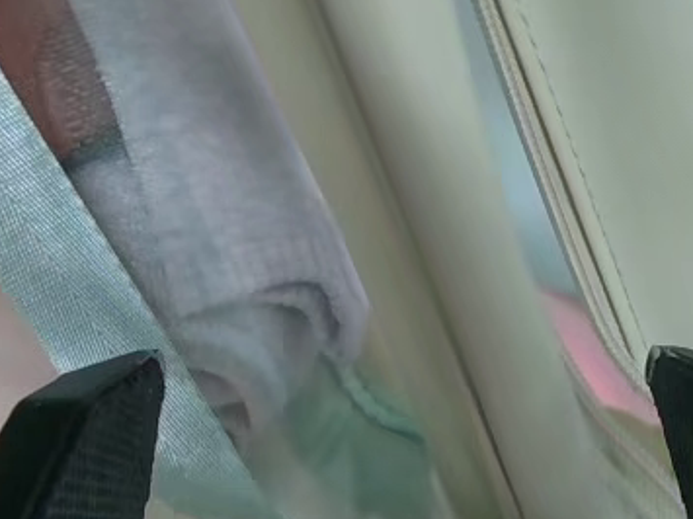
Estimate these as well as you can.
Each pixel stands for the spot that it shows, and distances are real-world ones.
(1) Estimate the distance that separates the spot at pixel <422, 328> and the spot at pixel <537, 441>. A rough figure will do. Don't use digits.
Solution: two centimetres
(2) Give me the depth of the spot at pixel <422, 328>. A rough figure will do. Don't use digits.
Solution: nine centimetres
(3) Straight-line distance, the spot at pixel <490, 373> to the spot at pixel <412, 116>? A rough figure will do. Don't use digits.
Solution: three centimetres
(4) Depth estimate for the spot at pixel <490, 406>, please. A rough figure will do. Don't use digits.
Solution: nine centimetres
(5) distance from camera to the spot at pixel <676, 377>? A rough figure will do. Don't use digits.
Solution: nine centimetres
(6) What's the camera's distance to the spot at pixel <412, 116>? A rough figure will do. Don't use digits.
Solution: nine centimetres
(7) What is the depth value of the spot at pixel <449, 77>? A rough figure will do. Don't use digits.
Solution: nine centimetres
